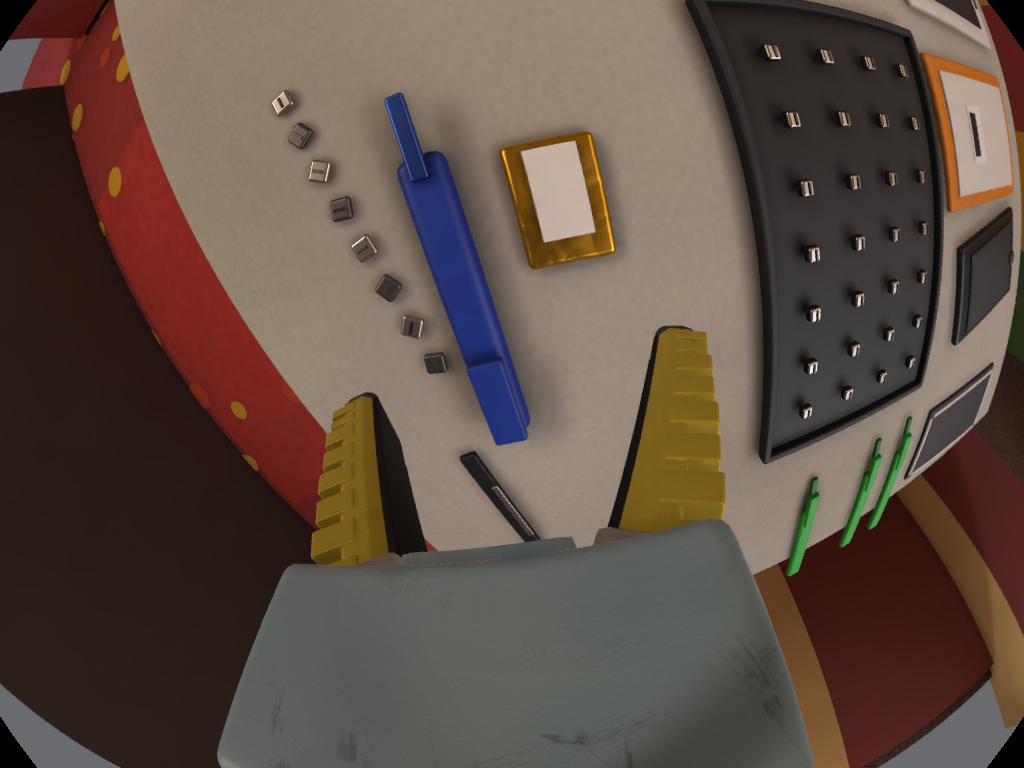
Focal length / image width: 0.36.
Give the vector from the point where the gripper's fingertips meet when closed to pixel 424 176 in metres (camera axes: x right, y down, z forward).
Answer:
(-0.044, -0.104, 0.017)

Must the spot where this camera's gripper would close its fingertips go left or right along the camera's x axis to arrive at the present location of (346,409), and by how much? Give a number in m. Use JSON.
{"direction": "left", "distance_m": 0.065}

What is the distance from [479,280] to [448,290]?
0.69 inches

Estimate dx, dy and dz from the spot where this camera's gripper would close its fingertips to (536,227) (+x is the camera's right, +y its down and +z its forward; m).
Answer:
(0.011, -0.085, 0.040)

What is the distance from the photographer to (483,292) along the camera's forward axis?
0.195 m

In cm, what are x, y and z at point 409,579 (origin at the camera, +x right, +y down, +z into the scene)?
(-1.6, 3.0, 4.9)

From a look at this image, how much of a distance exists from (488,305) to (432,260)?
39mm

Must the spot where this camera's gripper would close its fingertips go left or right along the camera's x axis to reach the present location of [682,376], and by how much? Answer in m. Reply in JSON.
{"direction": "right", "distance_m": 0.045}

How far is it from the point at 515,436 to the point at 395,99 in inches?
8.08

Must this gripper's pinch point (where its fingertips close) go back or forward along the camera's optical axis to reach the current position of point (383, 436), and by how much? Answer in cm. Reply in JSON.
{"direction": "back", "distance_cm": 2.4}

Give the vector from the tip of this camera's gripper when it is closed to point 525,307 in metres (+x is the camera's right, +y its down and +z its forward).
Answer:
(0.006, -0.048, 0.071)

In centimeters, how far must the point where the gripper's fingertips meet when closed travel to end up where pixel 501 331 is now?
7.7

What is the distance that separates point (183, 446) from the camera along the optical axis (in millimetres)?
1042

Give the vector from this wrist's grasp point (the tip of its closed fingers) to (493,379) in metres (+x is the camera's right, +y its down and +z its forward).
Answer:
(-0.012, -0.005, 0.070)

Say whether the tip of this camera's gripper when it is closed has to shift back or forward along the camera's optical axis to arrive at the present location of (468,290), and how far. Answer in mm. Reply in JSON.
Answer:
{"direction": "forward", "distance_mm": 52}

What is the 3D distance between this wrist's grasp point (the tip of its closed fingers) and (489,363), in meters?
0.069

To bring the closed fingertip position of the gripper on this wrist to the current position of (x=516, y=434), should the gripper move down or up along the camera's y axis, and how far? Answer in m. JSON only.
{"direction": "down", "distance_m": 0.029}

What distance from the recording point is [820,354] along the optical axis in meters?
0.212

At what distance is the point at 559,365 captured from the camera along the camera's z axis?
0.757 ft

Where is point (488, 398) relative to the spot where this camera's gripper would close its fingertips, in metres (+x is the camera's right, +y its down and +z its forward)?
(-0.016, 0.006, 0.077)
